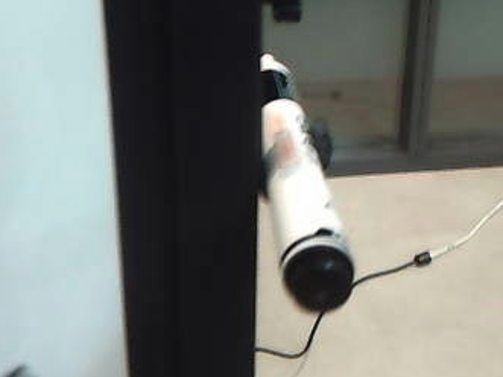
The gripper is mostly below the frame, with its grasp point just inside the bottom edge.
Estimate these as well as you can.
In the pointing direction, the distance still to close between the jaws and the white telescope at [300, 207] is 59 millimeters.
